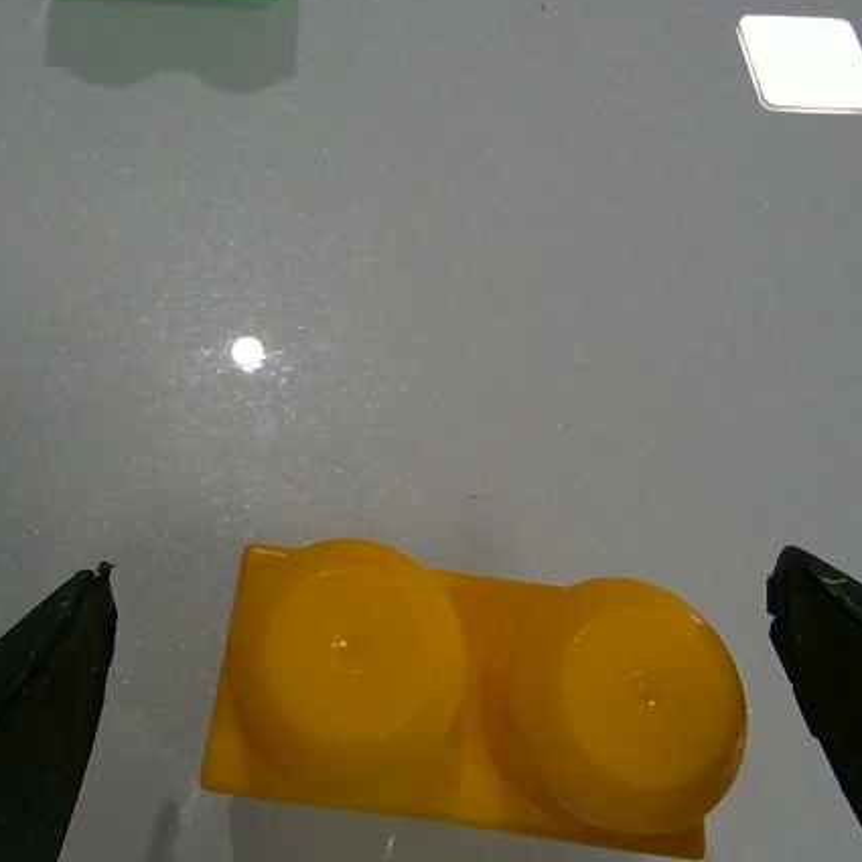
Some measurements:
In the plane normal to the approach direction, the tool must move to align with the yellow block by 0.3 inches right and 0.3 inches down.
